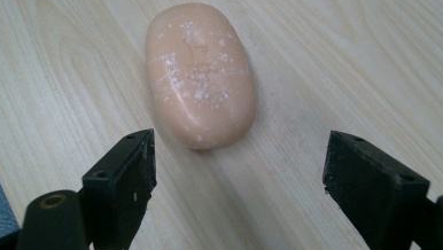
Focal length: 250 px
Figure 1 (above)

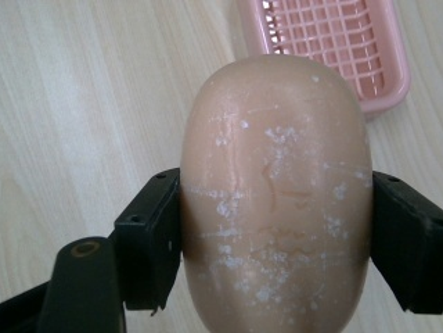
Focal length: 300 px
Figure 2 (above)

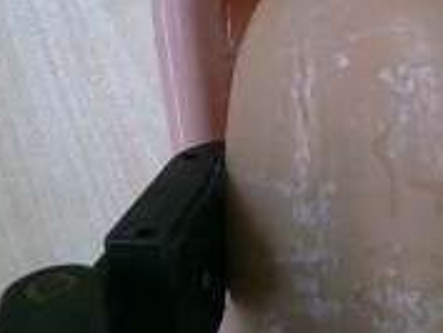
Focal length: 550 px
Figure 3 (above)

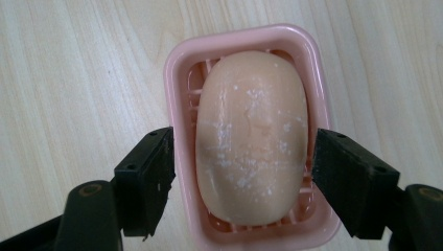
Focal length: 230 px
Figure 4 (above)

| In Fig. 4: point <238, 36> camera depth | 121 mm |
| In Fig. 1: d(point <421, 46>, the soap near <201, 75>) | 161 mm |
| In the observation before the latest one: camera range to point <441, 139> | 67 mm |
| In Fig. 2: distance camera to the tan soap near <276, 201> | 70 mm |
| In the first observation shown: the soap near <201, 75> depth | 135 mm |
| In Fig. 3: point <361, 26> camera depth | 71 mm |
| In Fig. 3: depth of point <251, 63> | 79 mm |
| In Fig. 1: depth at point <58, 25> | 167 mm |
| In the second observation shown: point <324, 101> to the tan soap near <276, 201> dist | 28 mm |
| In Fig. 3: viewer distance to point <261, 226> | 77 mm |
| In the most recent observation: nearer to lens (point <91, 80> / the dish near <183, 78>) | the dish near <183, 78> |
